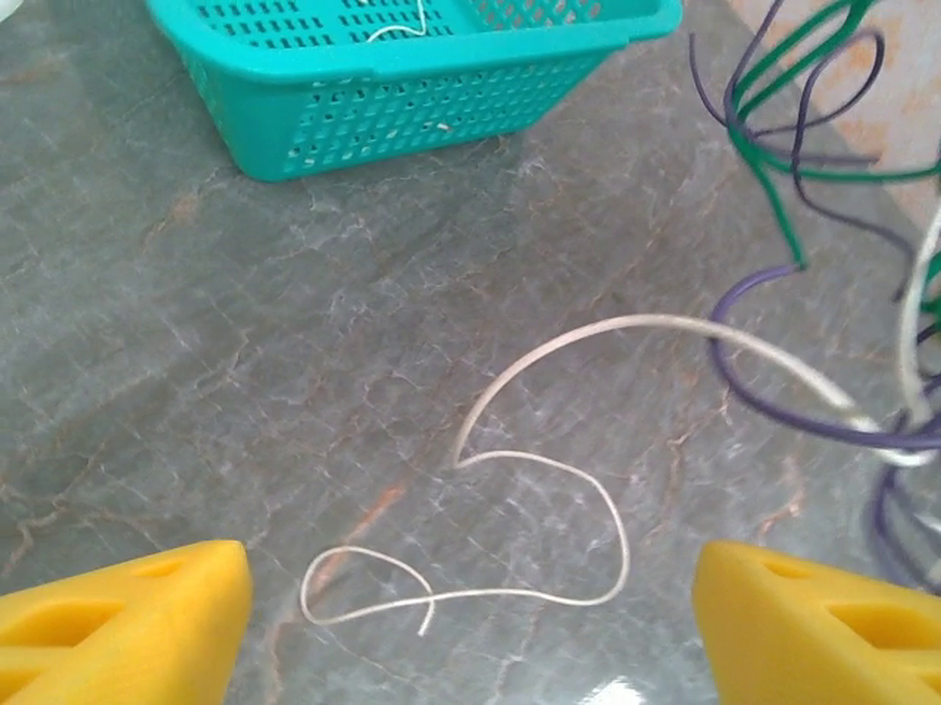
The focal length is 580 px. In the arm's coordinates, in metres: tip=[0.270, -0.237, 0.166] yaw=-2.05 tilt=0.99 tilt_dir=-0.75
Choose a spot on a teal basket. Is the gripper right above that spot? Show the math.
Teal basket: pixel (305, 96)
Going straight down, the gripper lands at: (326, 621)
Error right in the picture: about -0.040 m
Error up in the picture: about 0.179 m
Picture right, in the arm's axes = (cos(yaw), sin(yaw)) = (cos(-2.05), sin(-2.05)) = (-0.461, -0.887)
Picture up, in the arm's axes = (-sin(yaw), cos(yaw)) = (0.887, -0.461)
Move = error right * picture right + error up * picture up = -0.040 * (-0.461, -0.887) + 0.179 * (0.887, -0.461) = (0.177, -0.047) m
New position = tip + move = (0.270, -0.237) + (0.177, -0.047) = (0.447, -0.284) m
Length of the move = sqrt(0.177^2 + (-0.047)^2) = 0.183 m
Lined up (within 0.02 m)? 0.183 >= 0.02, so no
